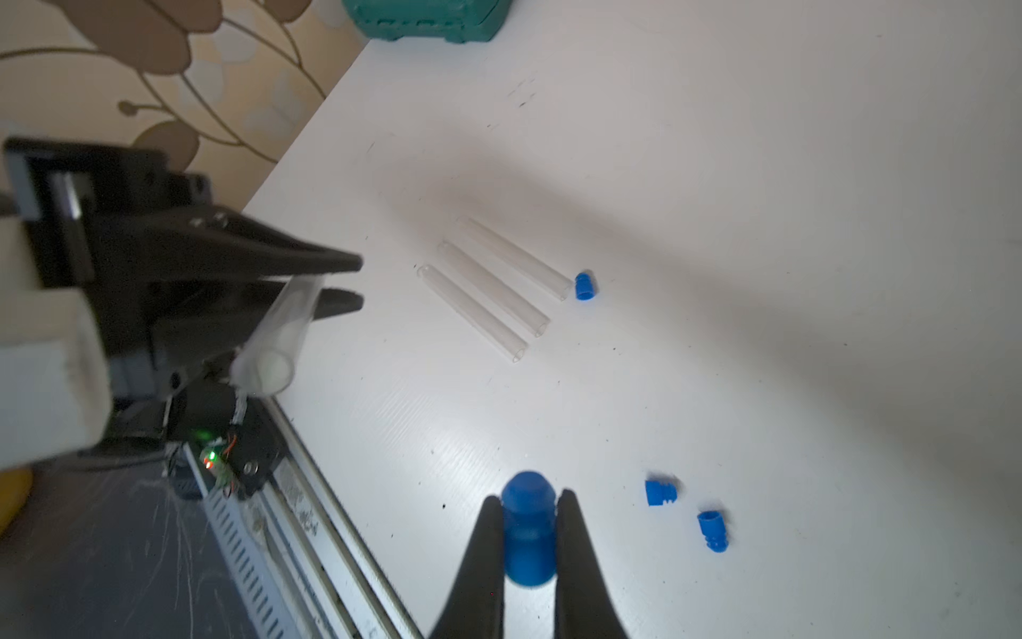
If the camera moved only as far as the blue stopper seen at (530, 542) is away, would it still fall short of the test tube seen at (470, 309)?
(1) yes
(2) no
-> (1)
In a depth map from this camera where larger values mean farther, would the test tube have a smaller value than the blue stopper?
(1) no
(2) yes
-> (1)
